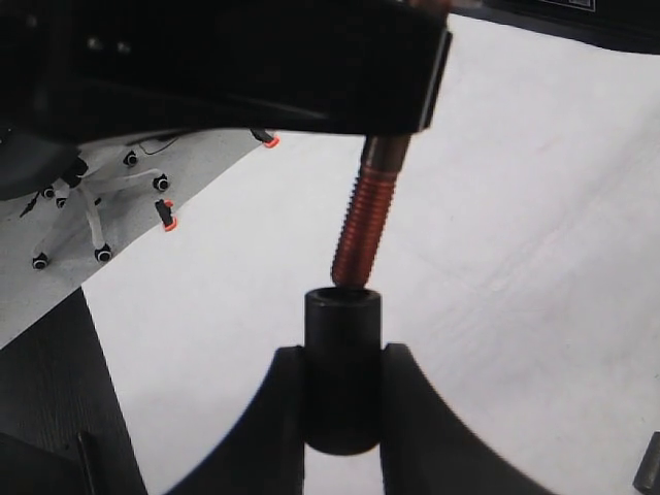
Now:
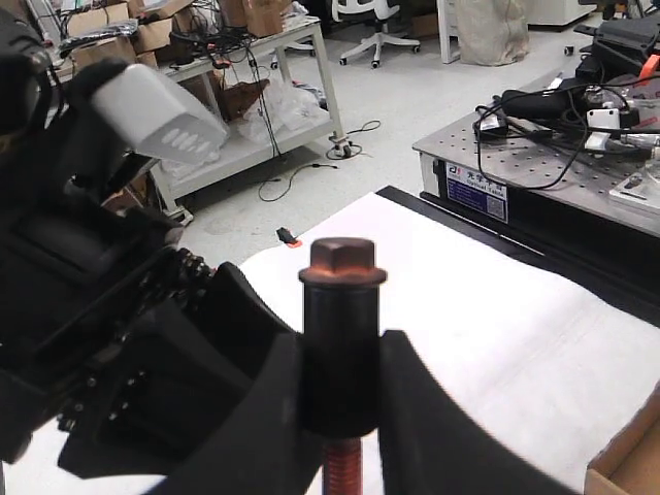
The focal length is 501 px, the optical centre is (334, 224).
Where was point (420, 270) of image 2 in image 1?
[492, 85]
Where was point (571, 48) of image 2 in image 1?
out of view
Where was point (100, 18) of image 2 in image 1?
out of view
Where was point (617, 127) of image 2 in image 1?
out of view
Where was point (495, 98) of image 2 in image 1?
out of view
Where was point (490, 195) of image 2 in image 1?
out of view
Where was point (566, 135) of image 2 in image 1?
out of view
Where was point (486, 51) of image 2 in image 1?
out of view
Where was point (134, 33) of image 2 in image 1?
out of view
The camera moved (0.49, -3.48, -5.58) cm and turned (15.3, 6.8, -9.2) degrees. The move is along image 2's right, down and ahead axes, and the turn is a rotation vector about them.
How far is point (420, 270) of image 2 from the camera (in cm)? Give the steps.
In image 1: (492, 85)
Lens distortion: small
Corrected for the turn = (492, 85) rotated by (-15.3, -6.8, 9.2) degrees = (433, 244)
Parallax in y = 244 − 270 = -26 px
Pixels from centre = 244 − 224 = 20 px
Depth = (focal length × move down − pixels from centre × move ahead) ÷ parallax = (501 × (-3.48) − 20 × (-5.58)) ÷ (-26) = (-1743.48 − (-111.6)) ÷ (-26) = -1631.88 ÷ (-26) = 62.8 cm
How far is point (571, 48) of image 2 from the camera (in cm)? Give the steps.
In image 1: out of view, so can't triangulate
Depth ≈ 313.1 cm
